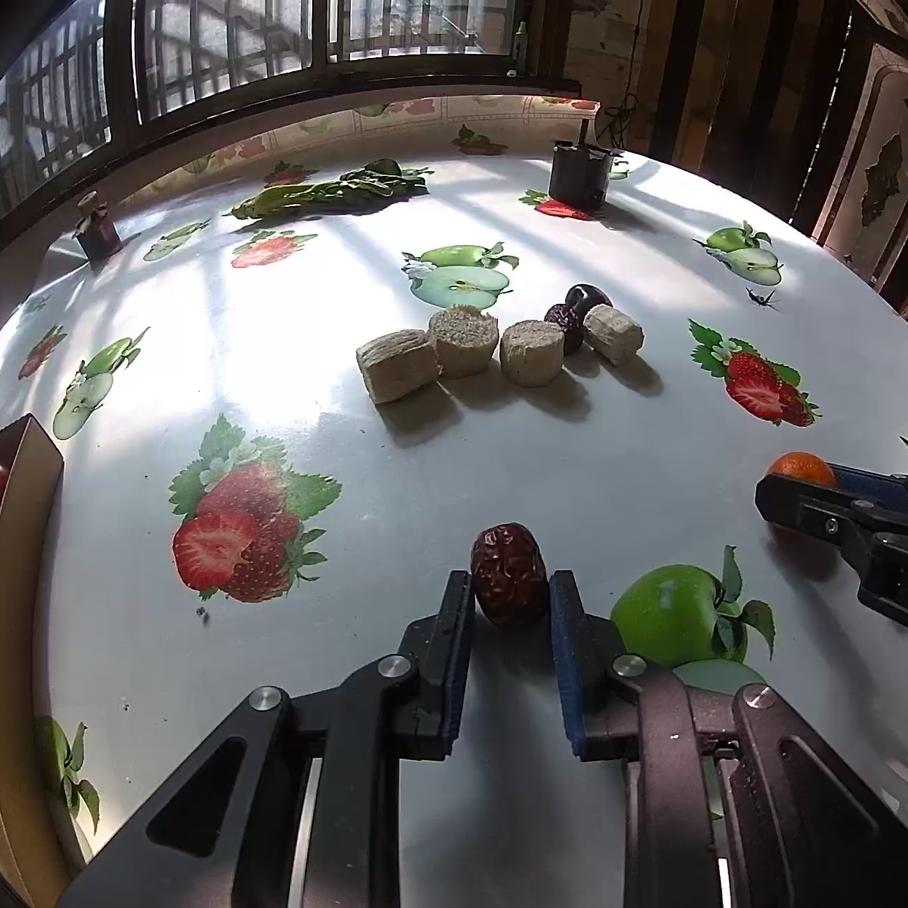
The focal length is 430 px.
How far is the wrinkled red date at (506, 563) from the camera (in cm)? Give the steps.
Physical size ≈ 3.0 cm
Edges: (499, 525), (518, 626)
Size in pixels = √((518 − 499)² + (626 − 525)²) = 103 px
Depth = focal length × physical size / size in pixels = 430 × 3.0 / 103 = 12.5 cm
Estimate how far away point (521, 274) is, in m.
0.254
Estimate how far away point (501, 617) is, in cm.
11.7
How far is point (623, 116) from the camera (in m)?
1.022
